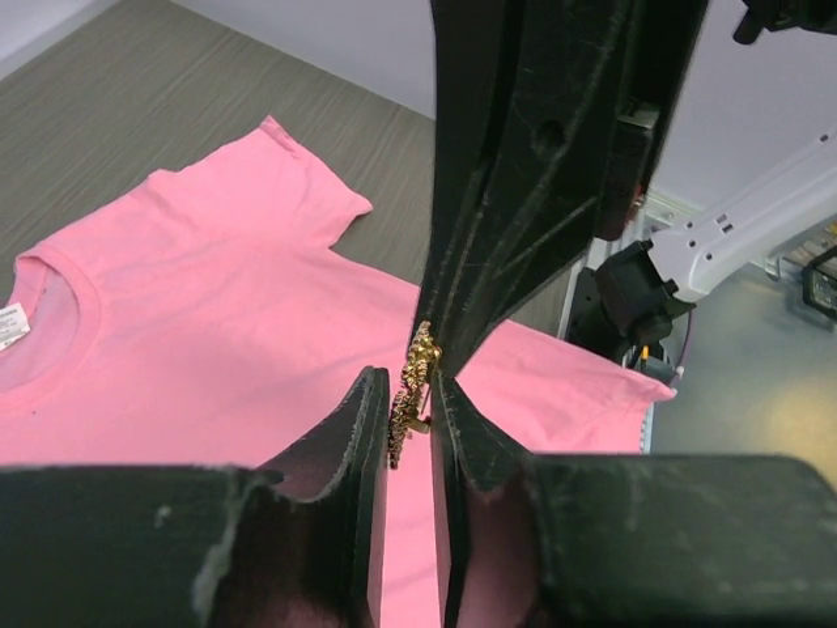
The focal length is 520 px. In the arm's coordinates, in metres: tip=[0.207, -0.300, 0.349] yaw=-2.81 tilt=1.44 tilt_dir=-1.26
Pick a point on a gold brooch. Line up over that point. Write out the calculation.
Gold brooch: pixel (423, 356)
Going straight down, the gripper lands at: (408, 379)
Offset right in the picture ≈ 0.003 m
Offset up in the picture ≈ 0.004 m
Picture right, in the arm's axes = (cos(yaw), sin(yaw)) = (cos(-2.81), sin(-2.81)) = (-0.946, -0.326)
Picture up, in the arm's axes = (-sin(yaw), cos(yaw)) = (0.326, -0.946)
Move = offset right × picture right + offset up × picture up = 0.003 × (-0.946, -0.326) + 0.004 × (0.326, -0.946) = (-0.002, -0.005) m
Target = tip + move = (0.207, -0.300) + (-0.002, -0.005) = (0.205, -0.305) m
Length of the move = √((-0.002)² + (-0.005)²) = 0.005 m
Lined up already (within 0.02 m)? 0.005 < 0.02, so yes
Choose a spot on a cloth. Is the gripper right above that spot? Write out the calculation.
Cloth: pixel (202, 323)
Going straight down, the gripper lands at: (408, 379)
Offset right in the picture ≈ -0.136 m
Offset up in the picture ≈ 0.193 m
Picture right, in the arm's axes = (cos(yaw), sin(yaw)) = (cos(-2.81), sin(-2.81)) = (-0.946, -0.326)
Picture up, in the arm's axes = (-sin(yaw), cos(yaw)) = (0.326, -0.946)
Move = offset right × picture right + offset up × picture up = -0.136 × (-0.946, -0.326) + 0.193 × (0.326, -0.946) = (0.192, -0.138) m
Target = tip + move = (0.207, -0.300) + (0.192, -0.138) = (0.399, -0.438) m
Length of the move = √(0.192² + (-0.138)²) = 0.236 m
Lined up (within 0.02 m)? 0.236 ≥ 0.02, so no
